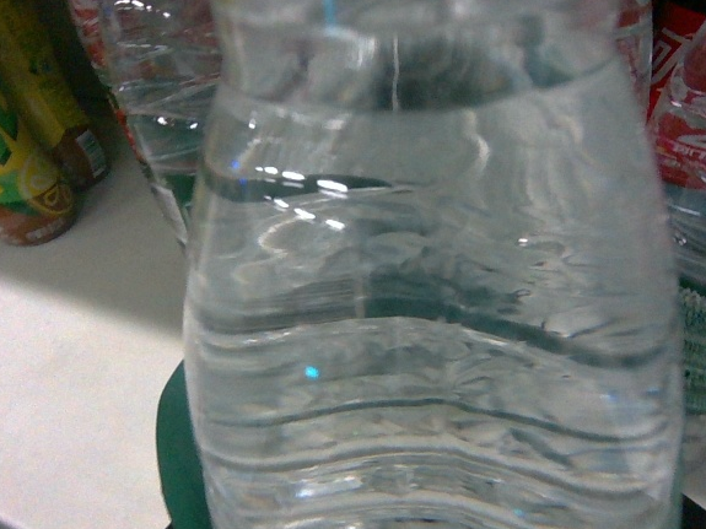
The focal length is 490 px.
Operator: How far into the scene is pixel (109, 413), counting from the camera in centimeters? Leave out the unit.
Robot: 25.4
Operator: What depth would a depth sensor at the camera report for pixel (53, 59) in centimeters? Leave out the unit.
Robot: 36.4
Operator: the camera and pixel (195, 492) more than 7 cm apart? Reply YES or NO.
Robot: YES.
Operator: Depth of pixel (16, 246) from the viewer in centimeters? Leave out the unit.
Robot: 36.2
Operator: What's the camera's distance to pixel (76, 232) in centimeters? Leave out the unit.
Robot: 37.2
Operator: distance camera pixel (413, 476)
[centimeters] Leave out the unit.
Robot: 9.5
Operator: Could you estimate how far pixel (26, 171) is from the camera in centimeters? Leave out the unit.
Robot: 33.5
